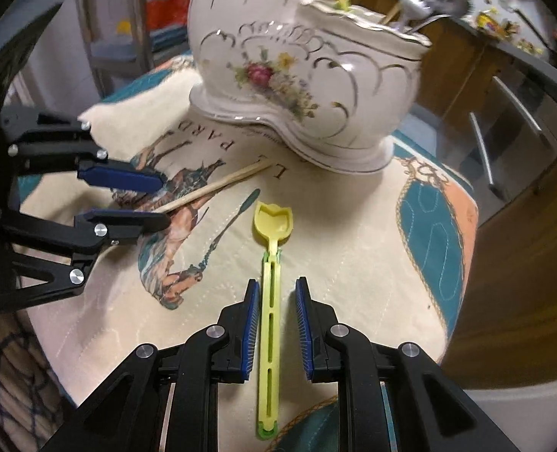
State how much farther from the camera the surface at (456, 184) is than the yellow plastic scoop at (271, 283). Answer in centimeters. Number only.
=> 6.3
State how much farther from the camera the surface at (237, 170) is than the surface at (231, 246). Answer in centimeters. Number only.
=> 2.8
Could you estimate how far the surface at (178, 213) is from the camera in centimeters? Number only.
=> 14.3
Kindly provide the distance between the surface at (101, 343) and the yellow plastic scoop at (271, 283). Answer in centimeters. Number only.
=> 11.3
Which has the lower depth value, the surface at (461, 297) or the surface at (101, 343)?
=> surface at (101, 343)
